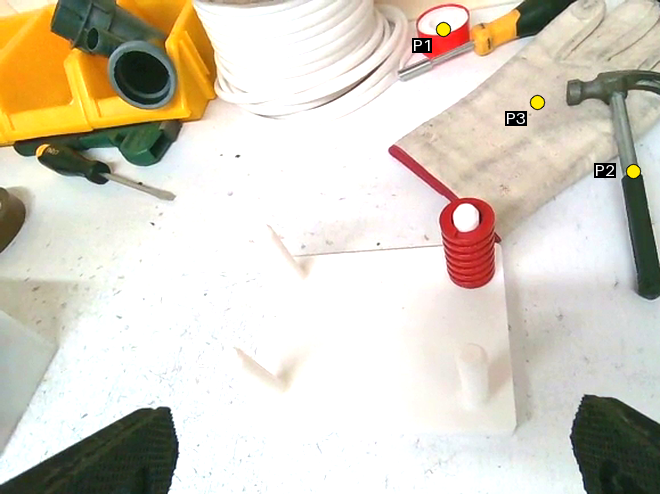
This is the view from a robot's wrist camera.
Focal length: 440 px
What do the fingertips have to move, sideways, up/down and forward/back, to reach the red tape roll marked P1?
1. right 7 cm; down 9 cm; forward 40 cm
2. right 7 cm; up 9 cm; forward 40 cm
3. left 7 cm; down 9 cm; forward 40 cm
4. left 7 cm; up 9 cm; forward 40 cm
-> 2
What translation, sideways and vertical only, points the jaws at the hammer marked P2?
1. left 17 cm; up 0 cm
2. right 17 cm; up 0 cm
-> 2
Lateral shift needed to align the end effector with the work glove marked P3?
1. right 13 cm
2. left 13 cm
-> 1
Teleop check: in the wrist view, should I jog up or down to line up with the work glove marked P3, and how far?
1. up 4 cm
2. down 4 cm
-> 1
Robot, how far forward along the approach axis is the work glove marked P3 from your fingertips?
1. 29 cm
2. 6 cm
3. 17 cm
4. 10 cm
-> 1
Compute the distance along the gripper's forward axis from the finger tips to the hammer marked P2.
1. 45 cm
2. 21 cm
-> 2
